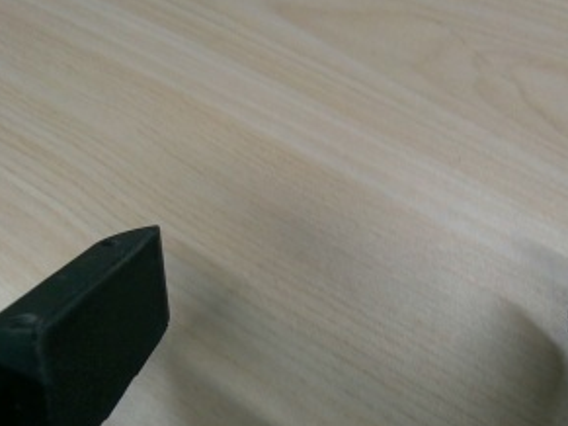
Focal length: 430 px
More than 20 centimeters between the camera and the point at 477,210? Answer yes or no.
no
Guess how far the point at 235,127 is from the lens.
13.2 centimeters
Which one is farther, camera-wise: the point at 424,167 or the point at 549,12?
the point at 549,12
